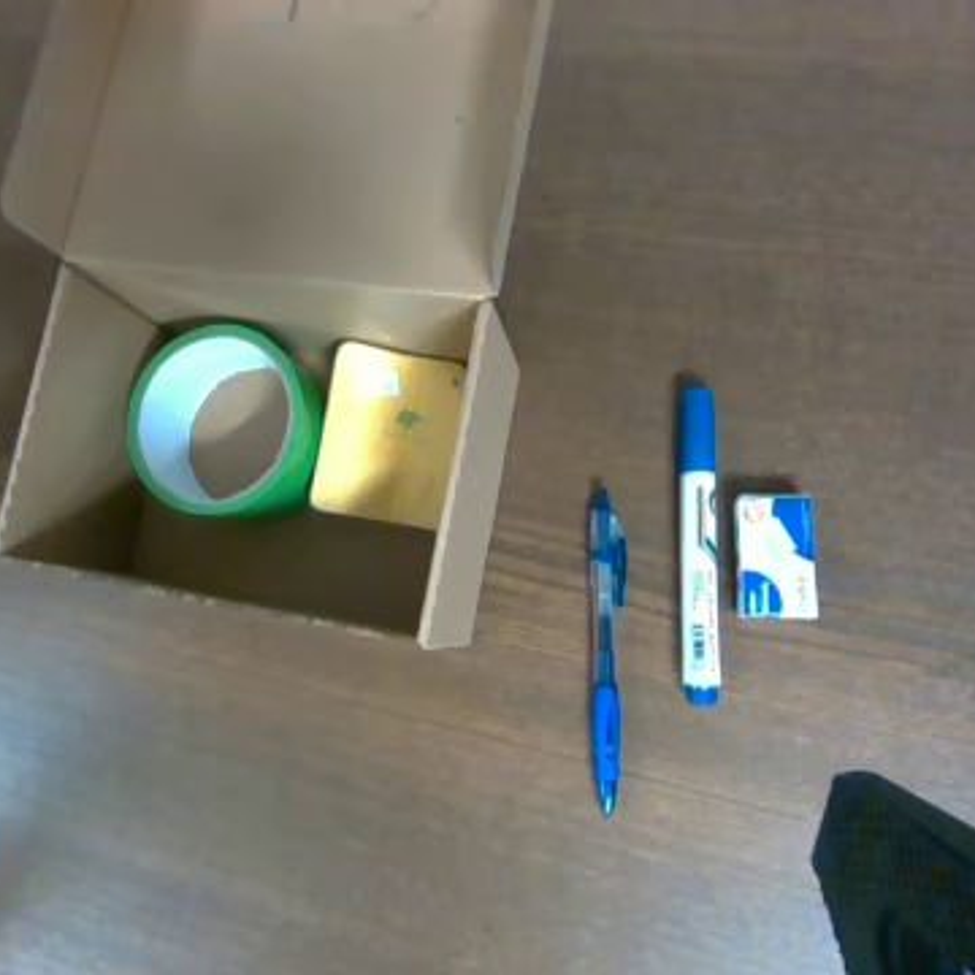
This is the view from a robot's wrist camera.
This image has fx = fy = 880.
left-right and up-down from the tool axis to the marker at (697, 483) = Right 12.8 cm, down 8.9 cm.
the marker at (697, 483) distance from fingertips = 32.3 cm.
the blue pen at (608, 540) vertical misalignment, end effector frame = Down 11.8 cm.
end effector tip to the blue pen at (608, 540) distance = 32.0 cm.
